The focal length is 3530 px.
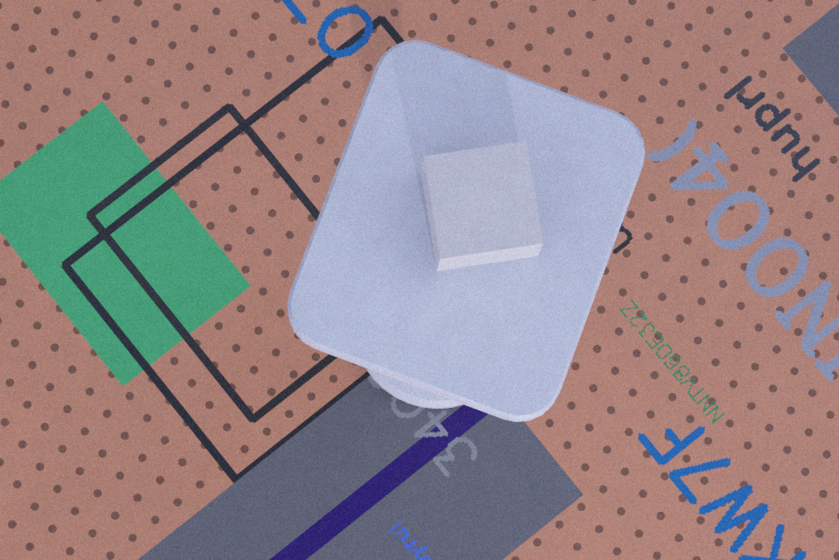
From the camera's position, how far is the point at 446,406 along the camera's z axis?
1.173m

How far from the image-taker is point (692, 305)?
3.897 ft

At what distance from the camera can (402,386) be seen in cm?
117.2

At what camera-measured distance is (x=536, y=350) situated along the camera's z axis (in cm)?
98.7

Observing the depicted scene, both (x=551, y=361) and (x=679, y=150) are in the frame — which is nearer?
(x=551, y=361)

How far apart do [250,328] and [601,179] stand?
219mm

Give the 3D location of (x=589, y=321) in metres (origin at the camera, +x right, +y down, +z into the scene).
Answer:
(0.057, 0.014, 1.185)

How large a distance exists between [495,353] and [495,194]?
46mm

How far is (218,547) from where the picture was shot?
116.9 centimetres

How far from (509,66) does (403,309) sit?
22.8 cm

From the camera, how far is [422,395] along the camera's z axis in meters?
1.171

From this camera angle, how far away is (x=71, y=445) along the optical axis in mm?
1172

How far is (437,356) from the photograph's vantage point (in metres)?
0.986

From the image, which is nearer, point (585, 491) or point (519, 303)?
point (519, 303)

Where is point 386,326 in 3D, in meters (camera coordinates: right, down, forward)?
(-0.009, 0.013, 0.986)

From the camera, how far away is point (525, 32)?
120.0 centimetres

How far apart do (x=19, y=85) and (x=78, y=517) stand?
0.484 feet

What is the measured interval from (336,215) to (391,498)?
20.5 centimetres

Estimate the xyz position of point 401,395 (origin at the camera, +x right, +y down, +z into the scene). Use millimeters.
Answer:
(-6, 38, 1172)
